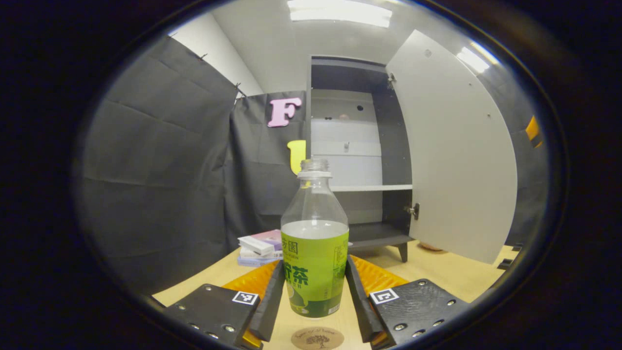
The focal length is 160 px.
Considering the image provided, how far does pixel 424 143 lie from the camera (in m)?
0.379

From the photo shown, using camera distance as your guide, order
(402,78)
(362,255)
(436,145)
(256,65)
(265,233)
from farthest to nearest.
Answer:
(256,65), (265,233), (362,255), (402,78), (436,145)

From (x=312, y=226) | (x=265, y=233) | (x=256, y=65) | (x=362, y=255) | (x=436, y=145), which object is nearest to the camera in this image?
(x=312, y=226)

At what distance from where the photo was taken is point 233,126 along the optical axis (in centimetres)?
113.3

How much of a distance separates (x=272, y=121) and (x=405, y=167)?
1.104 m

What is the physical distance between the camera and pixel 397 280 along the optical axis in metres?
0.073

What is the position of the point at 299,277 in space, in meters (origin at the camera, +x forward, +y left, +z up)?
(0.099, 0.009, -0.092)

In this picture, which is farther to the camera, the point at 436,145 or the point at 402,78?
the point at 402,78

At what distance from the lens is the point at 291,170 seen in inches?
42.18

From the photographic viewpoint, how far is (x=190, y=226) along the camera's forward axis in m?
0.667

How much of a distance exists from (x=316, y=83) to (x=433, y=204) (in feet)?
2.752

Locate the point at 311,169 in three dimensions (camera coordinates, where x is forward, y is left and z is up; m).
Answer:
(0.126, -0.001, 0.005)

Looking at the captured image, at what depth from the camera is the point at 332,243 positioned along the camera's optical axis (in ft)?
0.336

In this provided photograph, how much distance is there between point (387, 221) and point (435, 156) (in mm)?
422

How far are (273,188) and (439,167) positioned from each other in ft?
3.127

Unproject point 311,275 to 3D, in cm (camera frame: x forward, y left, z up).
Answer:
(9.7, 0.0, -8.8)

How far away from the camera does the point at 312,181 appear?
125 mm

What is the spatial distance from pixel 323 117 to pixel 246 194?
2.570 feet

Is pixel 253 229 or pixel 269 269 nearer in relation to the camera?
pixel 269 269

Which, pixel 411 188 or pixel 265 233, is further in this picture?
pixel 265 233

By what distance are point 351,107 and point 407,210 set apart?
2.202 ft

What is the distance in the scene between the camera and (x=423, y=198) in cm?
38.3

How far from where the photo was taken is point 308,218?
0.111 m
